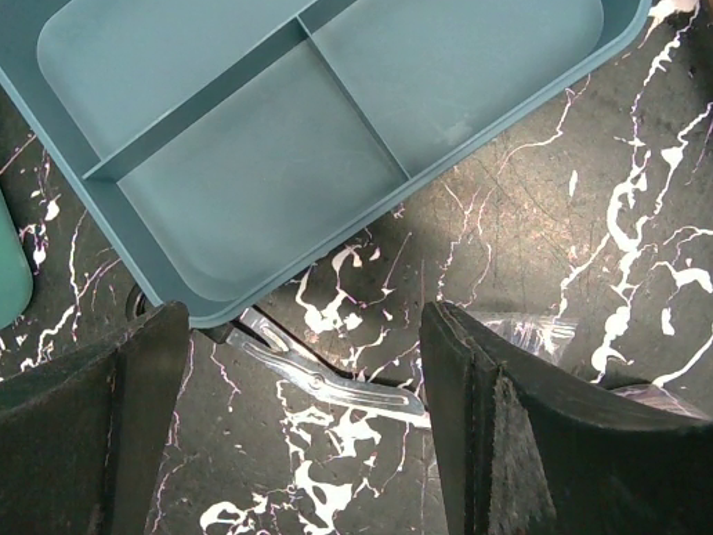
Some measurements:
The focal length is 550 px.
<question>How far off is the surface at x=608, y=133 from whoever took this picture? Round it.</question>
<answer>0.22 meters</answer>
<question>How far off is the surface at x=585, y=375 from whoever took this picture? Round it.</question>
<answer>0.23 meters</answer>
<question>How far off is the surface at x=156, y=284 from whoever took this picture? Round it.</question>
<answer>0.21 meters</answer>
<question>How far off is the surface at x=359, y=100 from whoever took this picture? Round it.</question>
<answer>0.22 meters</answer>
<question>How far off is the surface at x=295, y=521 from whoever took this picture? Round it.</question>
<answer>0.25 meters</answer>
